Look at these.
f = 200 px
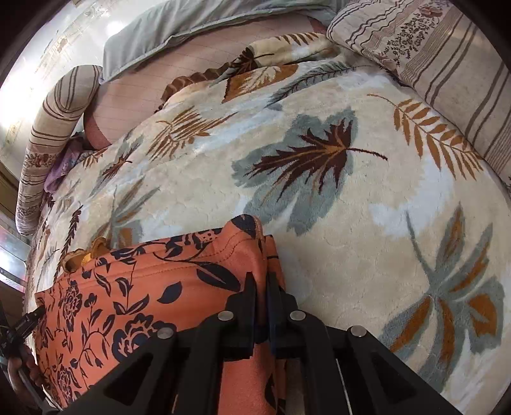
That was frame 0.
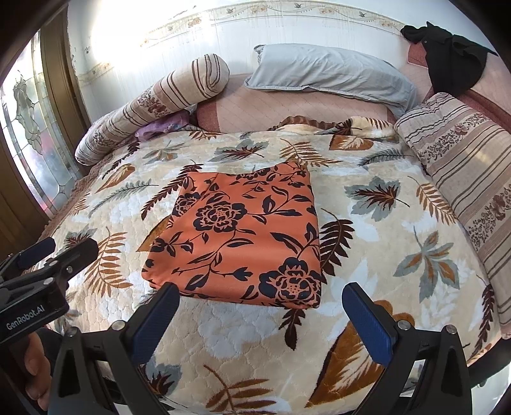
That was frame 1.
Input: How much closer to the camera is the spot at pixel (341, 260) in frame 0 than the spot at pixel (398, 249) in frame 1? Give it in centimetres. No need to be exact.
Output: 15
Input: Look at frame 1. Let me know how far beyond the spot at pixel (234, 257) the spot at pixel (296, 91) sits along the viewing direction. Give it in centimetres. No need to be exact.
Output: 26
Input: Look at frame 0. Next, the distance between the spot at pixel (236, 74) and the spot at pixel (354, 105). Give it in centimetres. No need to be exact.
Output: 26
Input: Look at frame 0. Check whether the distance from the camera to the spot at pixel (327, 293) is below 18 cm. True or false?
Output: true
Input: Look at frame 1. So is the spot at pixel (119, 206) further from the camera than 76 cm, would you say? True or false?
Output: false
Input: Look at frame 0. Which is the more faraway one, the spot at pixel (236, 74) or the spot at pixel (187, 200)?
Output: spot at pixel (236, 74)
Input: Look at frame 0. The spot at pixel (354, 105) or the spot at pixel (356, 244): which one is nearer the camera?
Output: spot at pixel (356, 244)
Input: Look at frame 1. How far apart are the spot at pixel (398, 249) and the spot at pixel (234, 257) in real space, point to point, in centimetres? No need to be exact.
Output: 27
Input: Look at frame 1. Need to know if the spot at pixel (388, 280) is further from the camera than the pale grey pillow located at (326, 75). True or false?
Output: false
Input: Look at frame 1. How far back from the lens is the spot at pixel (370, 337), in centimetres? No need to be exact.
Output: 7
